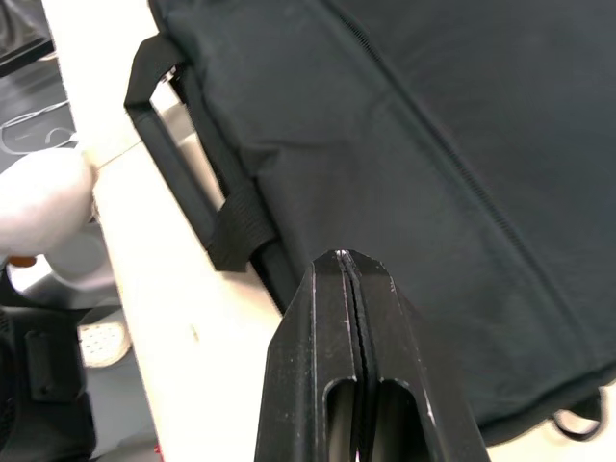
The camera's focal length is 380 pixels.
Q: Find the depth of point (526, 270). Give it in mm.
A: 155 millimetres.
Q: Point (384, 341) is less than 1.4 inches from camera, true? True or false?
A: False.
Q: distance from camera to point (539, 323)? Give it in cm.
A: 14.8 centimetres.
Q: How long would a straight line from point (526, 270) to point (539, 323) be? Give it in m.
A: 0.021 metres.
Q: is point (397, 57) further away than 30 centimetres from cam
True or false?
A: False.
